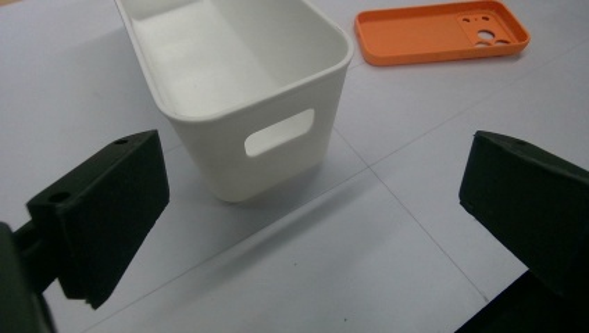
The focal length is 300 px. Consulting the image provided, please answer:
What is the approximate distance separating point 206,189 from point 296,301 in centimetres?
9.7

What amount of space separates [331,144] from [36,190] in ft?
0.71

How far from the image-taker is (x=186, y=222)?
0.20 m

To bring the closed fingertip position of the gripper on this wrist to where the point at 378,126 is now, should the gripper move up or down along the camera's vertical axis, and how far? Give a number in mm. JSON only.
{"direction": "up", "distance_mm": 27}

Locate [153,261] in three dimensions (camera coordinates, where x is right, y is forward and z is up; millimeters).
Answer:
(-87, 186, -59)

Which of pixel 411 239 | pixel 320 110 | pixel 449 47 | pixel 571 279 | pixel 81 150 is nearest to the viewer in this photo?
pixel 571 279

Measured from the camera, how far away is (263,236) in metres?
0.19

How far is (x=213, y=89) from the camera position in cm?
26.2

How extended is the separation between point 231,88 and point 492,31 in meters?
0.27

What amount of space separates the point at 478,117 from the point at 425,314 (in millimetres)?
164

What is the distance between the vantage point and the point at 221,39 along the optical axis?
29.9cm

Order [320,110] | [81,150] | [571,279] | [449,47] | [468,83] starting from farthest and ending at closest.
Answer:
[449,47]
[468,83]
[81,150]
[320,110]
[571,279]

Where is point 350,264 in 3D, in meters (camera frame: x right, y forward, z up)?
(0.034, 0.184, -0.060)

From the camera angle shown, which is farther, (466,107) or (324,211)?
(466,107)

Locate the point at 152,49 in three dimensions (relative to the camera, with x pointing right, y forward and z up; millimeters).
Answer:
(-139, 292, 115)

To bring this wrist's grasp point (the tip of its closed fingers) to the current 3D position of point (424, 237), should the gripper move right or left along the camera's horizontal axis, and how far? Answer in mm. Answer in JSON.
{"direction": "right", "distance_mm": 78}

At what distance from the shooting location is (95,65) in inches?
11.25

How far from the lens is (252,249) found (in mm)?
189

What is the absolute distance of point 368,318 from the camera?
168 mm

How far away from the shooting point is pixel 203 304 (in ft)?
0.56

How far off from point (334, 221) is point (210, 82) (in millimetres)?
164

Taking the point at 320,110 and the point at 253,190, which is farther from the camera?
the point at 253,190

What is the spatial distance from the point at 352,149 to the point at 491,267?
0.382 ft

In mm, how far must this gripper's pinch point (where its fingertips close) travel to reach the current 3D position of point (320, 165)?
115

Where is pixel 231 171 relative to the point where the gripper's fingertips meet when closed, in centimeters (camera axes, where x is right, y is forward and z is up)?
(-3.9, 5.7, -0.7)

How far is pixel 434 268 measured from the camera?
0.597ft
